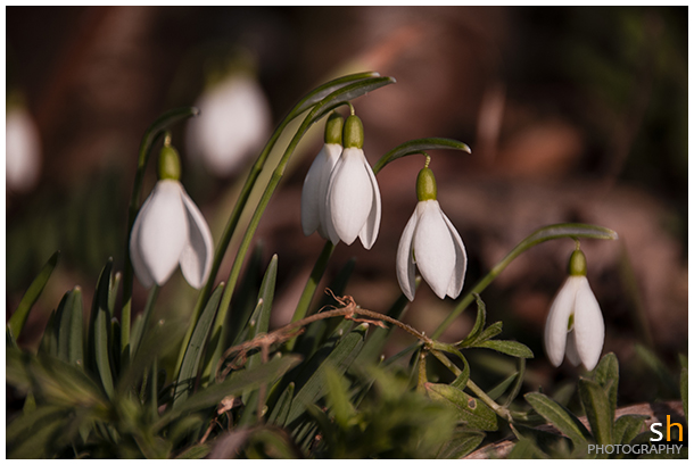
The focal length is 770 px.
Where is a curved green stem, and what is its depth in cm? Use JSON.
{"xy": [249, 188], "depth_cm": 17.5}
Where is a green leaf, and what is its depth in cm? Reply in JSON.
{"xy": [231, 387], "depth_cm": 14.6}
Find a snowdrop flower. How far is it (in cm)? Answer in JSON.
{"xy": [170, 231], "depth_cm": 15.2}
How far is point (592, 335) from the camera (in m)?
0.171
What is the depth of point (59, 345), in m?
0.175
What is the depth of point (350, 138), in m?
0.163
